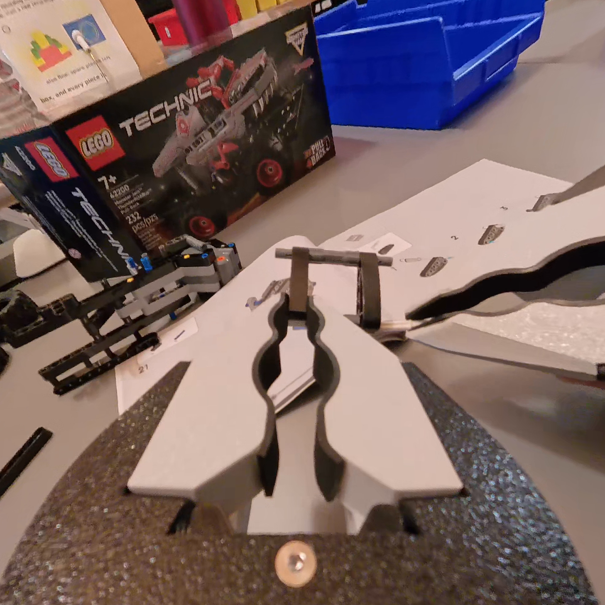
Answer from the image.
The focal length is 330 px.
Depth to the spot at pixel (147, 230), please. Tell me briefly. Roughly 32.5 cm.
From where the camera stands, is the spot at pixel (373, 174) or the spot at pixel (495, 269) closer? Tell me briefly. It looks like the spot at pixel (495, 269) is nearer.
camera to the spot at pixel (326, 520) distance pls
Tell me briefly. I'd estimate 14.7 cm.
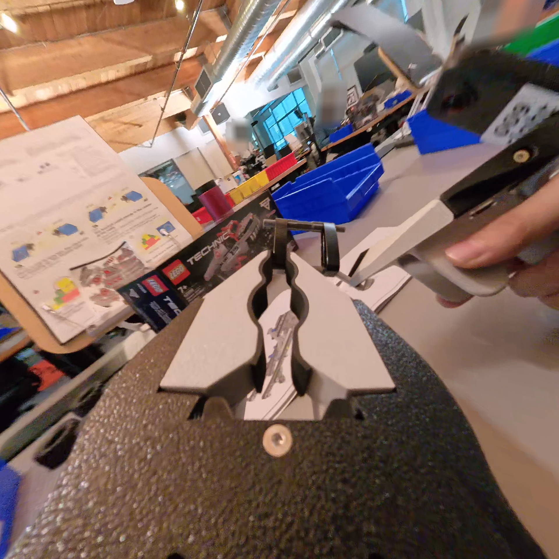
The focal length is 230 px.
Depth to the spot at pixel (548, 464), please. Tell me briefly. Roughly 11.5 cm.
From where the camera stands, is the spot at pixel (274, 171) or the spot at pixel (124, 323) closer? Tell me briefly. It looks like the spot at pixel (124, 323) is nearer.
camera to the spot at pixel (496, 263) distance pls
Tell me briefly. I'd estimate 12.3 cm.
